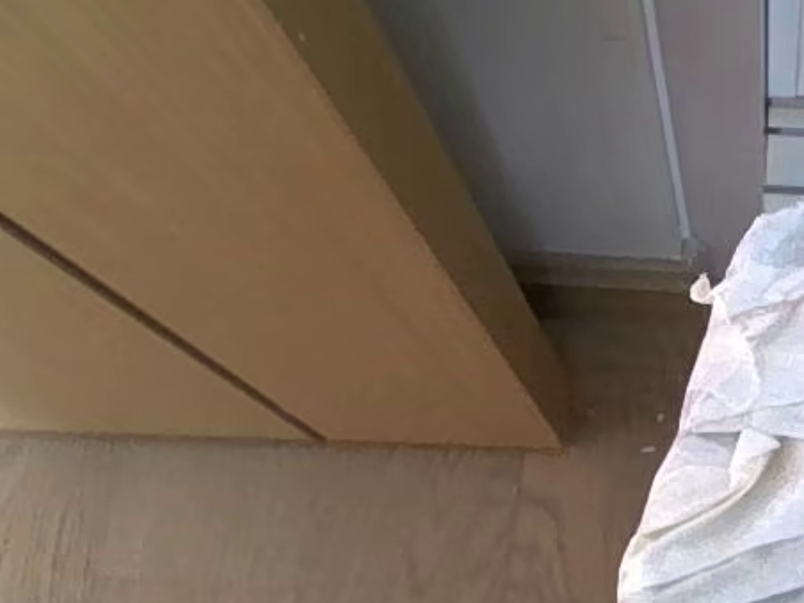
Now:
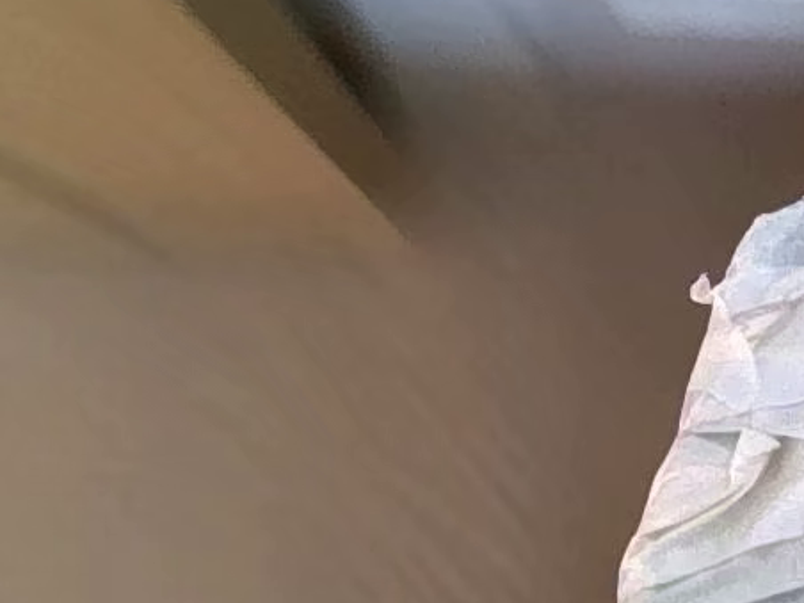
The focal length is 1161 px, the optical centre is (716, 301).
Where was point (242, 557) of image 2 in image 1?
out of view
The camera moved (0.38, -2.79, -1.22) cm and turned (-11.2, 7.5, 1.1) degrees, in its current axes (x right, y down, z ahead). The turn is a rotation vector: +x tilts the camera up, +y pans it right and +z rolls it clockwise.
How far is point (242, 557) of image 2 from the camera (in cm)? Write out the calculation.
In image 1: out of view, so can't triangulate
Depth by eye ≈ 70.1 cm
